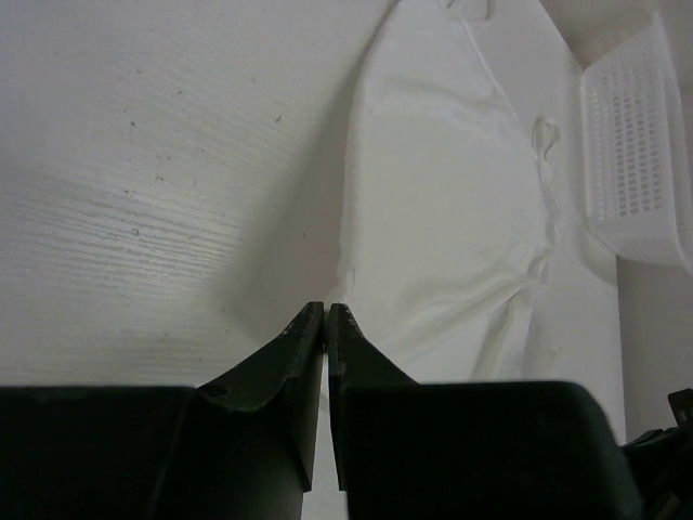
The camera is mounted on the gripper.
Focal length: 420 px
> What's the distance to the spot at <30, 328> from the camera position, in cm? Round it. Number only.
15
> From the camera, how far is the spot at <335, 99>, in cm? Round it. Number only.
26
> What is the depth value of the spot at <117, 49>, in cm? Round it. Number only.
17
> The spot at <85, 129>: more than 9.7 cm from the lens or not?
Yep
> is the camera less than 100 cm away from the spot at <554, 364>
Yep
